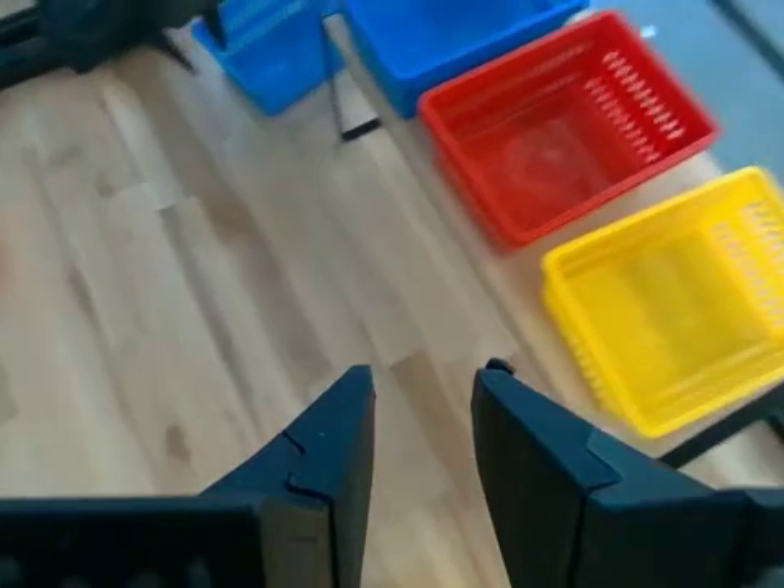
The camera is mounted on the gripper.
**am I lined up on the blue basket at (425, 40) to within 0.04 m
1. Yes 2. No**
2. No

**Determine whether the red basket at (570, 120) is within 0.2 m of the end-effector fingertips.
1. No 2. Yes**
1. No

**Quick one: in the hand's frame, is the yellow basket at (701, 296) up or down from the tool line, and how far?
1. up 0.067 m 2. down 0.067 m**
2. down 0.067 m

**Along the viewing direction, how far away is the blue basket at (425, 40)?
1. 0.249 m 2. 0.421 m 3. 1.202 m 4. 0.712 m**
2. 0.421 m

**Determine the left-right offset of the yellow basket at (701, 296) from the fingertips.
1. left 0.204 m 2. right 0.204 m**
2. right 0.204 m

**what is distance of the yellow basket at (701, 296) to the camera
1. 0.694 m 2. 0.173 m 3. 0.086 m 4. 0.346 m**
4. 0.346 m

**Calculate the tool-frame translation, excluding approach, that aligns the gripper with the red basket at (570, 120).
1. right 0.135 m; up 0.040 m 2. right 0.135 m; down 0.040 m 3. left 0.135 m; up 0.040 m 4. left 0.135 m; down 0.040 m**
1. right 0.135 m; up 0.040 m

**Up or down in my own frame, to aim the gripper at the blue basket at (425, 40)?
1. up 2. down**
1. up

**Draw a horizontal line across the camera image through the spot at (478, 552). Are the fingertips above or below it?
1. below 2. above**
2. above

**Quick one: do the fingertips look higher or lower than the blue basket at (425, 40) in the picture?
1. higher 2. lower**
2. lower

